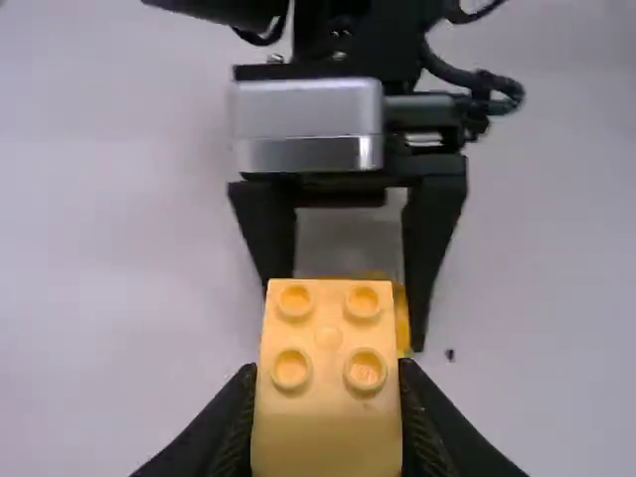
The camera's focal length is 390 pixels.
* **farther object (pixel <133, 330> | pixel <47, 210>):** pixel <47, 210>
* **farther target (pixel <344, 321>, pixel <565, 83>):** pixel <565, 83>
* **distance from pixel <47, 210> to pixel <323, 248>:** 19.6 centimetres
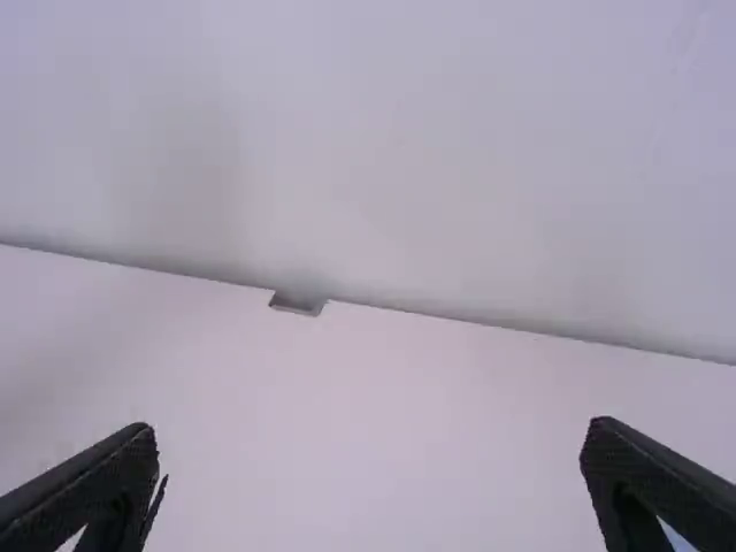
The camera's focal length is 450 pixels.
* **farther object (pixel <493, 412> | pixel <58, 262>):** pixel <58, 262>
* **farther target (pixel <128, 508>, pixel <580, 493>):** pixel <580, 493>
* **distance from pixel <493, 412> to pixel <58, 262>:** 59.1 centimetres
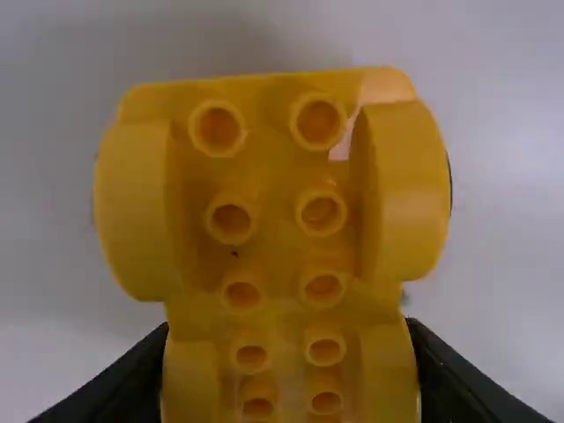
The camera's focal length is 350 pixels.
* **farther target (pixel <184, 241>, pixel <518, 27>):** pixel <518, 27>
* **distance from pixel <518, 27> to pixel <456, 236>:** 6.4 centimetres
